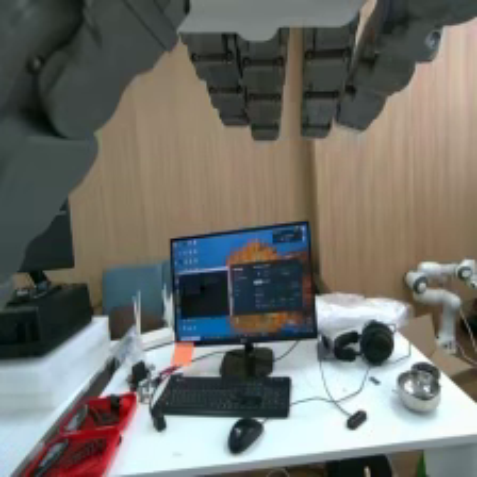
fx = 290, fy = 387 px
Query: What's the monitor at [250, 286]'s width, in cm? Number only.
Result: 52.3
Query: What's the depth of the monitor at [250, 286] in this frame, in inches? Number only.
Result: 43.3
